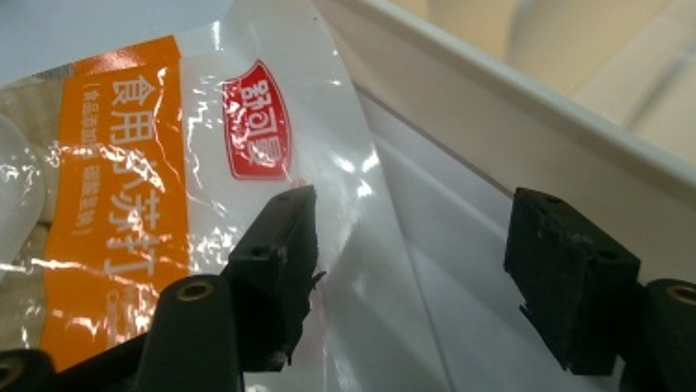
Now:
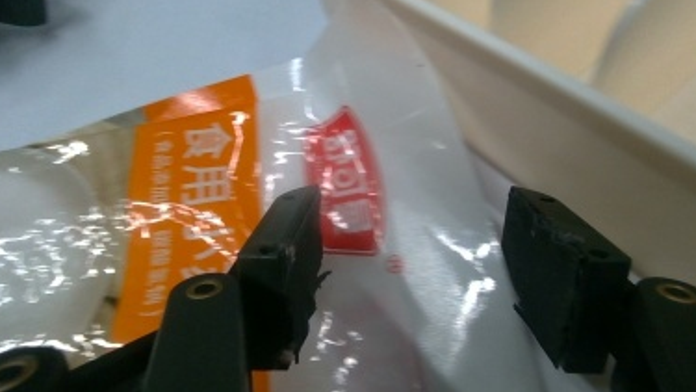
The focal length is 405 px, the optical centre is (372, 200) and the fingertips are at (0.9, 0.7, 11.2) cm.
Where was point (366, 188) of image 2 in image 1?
[277, 127]
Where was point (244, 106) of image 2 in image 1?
[167, 62]
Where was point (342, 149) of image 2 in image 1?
[256, 97]
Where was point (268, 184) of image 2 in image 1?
[189, 126]
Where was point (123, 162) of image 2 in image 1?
[52, 110]
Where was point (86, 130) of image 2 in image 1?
[15, 84]
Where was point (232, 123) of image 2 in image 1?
[157, 76]
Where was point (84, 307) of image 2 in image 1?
[19, 230]
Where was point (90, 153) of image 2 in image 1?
[19, 103]
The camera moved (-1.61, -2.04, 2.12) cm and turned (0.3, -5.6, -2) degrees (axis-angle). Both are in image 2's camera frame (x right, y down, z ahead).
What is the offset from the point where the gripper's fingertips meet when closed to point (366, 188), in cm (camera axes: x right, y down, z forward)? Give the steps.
Match in image 1: (277, 127)
Lens distortion: small
Corrected for the turn = (277, 127) rotated by (-0.3, 5.6, 2) degrees = (321, 128)
Parallax in y = 128 − 188 = -60 px
Pixels from centre = 128 − 200 = -72 px
Depth = (focal length × move down − pixels from centre × move ahead) ÷ parallax = (405 × (-2.04) − (-72) × 2.12) ÷ (-60) = (-826.2 − (-152.64)) ÷ (-60) = -673.56 ÷ (-60) = 11.2 cm
Right of the camera = (x − centre x) × depth ÷ focal length = (366 − 372) × 11.2 ÷ 405 = -0.2 cm
Down from the camera = (y − centre y) × depth ÷ focal length = (188 − 200) × 11.2 ÷ 405 = -0.3 cm
From the fingertips = (right, down, depth) − fingertips = (-0.2, -0.3, 11.2) − (0.9, 0.7, 11.2) = (-1.1, -1.0, 0.0) cm
Would the fingertips close on that exact spot? yes
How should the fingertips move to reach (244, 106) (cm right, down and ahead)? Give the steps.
Match in image 1: (167, 62)
Lens distortion: small
Corrected for the turn = (167, 62) rotated by (-0.3, 5.6, 2) degrees = (219, 64)
Parallax in y = 64 − 106 = -42 px
Pixels from centre = 64 − 200 = -136 px
Depth = (focal length × move down − pixels from centre × move ahead) ÷ parallax = (405 × (-2.04) − (-136) × 2.12) ÷ (-42) = (-826.2 − (-288.32)) ÷ (-42) = -537.88 ÷ (-42) = 12.8 cm
Right of the camera = (x − centre x) × depth ÷ focal length = (244 − 372) × 12.8 ÷ 405 = -4.0 cm
Down from the camera = (y − centre y) × depth ÷ focal length = (106 − 200) × 12.8 ÷ 405 = -3.0 cm
From the fingertips = (right, down, depth) − fingertips = (-4.0, -3.0, 12.8) − (0.9, 0.7, 11.2) = (-4.9, -3.7, 1.6) cm
Would the fingertips close on that exact spot? no
